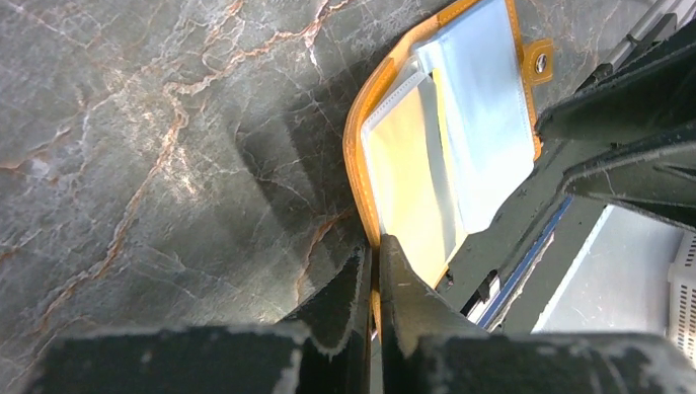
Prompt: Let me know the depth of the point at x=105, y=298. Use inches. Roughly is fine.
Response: 4 inches

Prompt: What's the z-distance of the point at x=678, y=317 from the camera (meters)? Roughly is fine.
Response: 0.62 meters

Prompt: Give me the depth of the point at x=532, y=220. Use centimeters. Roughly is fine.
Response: 27 centimeters

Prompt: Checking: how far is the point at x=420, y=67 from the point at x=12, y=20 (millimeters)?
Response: 121 millimeters

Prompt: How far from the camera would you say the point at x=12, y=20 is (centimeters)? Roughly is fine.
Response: 9 centimeters

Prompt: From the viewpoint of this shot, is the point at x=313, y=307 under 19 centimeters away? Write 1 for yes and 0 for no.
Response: 1

